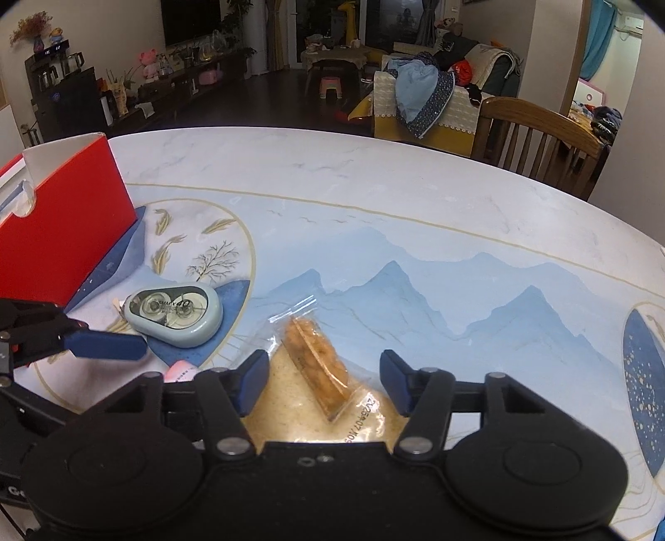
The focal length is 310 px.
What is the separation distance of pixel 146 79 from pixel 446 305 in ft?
11.286

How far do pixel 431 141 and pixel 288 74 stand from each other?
3.193 meters

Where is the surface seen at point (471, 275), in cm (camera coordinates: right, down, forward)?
(12.6, -0.8, 24.9)

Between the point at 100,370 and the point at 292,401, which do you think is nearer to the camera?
the point at 292,401

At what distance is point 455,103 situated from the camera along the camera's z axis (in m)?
1.371

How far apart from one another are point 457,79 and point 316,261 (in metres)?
1.773

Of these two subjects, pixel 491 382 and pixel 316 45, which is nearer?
pixel 491 382

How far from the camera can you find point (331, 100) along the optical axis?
8.984ft

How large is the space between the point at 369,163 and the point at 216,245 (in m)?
0.218

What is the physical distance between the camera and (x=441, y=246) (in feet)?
0.891

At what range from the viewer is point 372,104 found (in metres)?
1.579

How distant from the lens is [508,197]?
1.098ft

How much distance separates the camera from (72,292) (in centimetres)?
22.8

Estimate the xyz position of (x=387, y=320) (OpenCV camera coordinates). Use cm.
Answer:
(4.4, 2.6, 22.0)

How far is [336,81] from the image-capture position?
2.741 metres

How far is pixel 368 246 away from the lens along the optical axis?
0.270 m

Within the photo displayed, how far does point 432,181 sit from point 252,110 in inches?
111.25

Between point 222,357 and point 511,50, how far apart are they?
2147mm

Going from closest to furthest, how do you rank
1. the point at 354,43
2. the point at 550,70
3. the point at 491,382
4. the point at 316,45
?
the point at 491,382 → the point at 550,70 → the point at 316,45 → the point at 354,43

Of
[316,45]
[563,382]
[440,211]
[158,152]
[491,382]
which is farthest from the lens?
[316,45]

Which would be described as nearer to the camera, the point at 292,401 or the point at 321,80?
the point at 292,401

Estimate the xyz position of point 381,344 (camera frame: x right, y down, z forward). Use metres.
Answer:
(0.037, 0.040, 0.208)

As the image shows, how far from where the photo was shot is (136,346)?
0.570 ft
